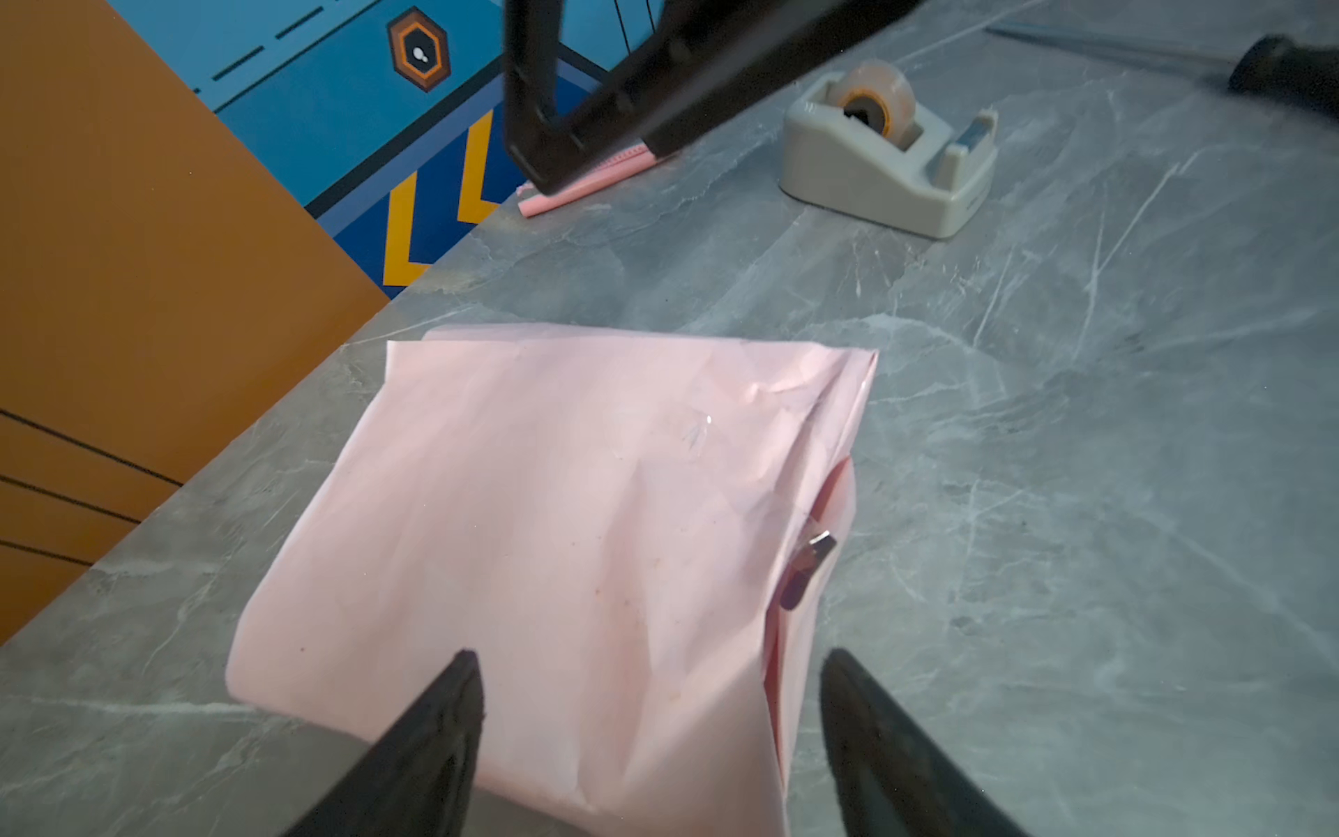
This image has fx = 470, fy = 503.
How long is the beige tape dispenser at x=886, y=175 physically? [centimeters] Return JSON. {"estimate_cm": 11.9}
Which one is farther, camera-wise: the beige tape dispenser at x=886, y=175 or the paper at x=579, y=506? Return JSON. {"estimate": "beige tape dispenser"}
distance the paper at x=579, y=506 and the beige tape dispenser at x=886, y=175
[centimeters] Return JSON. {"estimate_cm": 24.5}
